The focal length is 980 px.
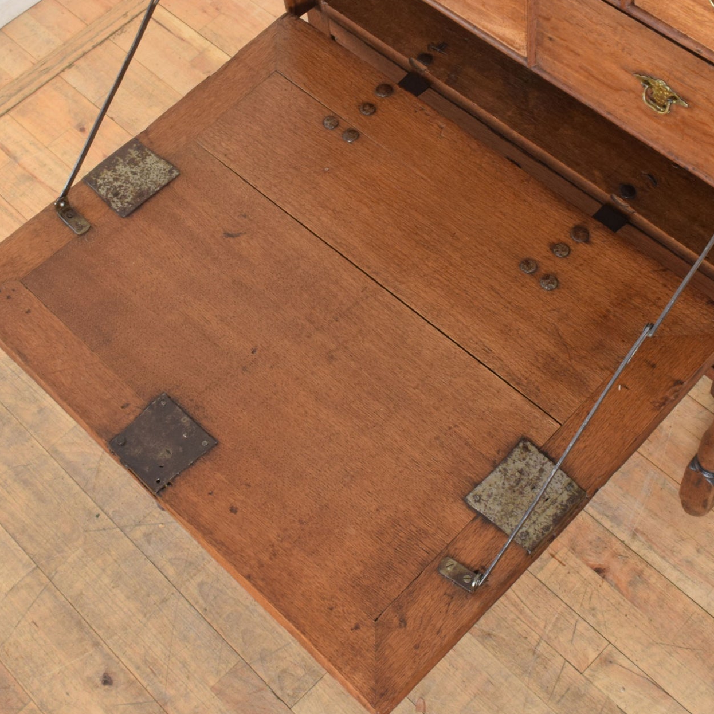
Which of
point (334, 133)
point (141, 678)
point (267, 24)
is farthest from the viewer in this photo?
point (267, 24)

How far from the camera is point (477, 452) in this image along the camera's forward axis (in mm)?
1275

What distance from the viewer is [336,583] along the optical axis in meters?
1.21

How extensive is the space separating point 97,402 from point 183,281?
213mm

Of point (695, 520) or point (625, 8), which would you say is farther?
point (695, 520)

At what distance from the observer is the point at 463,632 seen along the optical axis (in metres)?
1.18

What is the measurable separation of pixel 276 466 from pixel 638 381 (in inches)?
19.1

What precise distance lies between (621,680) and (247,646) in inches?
28.2

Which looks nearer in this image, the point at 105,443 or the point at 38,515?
the point at 105,443

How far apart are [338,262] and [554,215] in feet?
1.04

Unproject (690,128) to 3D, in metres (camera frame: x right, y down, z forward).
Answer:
(0.42, -0.29, 1.25)

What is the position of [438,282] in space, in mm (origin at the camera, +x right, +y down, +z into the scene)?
(114, -105, 1385)

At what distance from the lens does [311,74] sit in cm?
156

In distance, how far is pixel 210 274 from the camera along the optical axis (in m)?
1.43

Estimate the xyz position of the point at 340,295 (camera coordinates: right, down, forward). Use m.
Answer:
(-0.02, -0.09, 1.39)

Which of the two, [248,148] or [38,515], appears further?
[38,515]

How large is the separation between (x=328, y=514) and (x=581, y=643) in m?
0.85

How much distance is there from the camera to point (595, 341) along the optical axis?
133 centimetres

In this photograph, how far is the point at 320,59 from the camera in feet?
5.17

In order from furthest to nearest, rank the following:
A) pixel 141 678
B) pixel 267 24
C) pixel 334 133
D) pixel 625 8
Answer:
pixel 267 24 > pixel 141 678 > pixel 334 133 > pixel 625 8

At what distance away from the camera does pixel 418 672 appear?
1.16 metres

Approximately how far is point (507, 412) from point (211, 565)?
0.96m

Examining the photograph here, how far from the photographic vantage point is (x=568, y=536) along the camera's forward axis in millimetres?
1973
